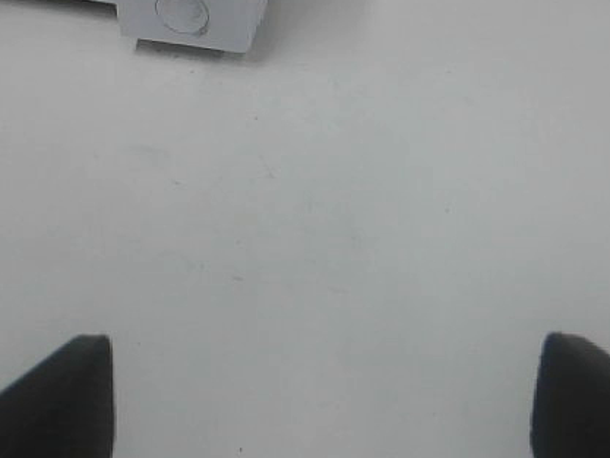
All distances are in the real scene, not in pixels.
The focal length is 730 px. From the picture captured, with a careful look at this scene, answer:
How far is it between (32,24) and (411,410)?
0.393 meters

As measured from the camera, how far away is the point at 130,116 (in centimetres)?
49.6

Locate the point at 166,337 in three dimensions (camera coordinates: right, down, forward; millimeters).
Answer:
(-74, 58, 399)

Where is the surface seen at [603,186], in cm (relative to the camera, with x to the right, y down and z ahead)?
(19.8, -2.8, 48.0)

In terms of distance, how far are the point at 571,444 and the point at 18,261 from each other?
14.76 inches

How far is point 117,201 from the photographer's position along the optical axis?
45.2 centimetres

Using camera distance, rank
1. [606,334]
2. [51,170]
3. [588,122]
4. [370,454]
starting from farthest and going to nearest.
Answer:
[588,122]
[51,170]
[606,334]
[370,454]

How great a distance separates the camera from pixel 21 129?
1.589ft

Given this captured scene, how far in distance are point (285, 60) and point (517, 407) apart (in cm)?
29.4

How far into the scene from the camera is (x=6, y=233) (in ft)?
1.428

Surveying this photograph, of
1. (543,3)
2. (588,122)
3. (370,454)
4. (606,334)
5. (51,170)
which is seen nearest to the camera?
(370,454)

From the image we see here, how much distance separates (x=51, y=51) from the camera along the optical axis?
53.1 centimetres

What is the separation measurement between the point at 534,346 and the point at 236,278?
17.1 centimetres

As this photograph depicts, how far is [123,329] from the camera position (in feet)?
1.315

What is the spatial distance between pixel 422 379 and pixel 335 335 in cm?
5.2

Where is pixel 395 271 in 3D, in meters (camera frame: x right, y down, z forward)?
(0.053, 0.025, 0.430)

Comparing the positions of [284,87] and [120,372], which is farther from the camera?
[284,87]

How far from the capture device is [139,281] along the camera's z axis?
0.419m

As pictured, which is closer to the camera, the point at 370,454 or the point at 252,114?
the point at 370,454

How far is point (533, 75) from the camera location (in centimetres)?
54.4

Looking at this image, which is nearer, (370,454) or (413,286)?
(370,454)

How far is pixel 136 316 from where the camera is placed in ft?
1.329

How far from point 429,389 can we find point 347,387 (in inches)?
1.70
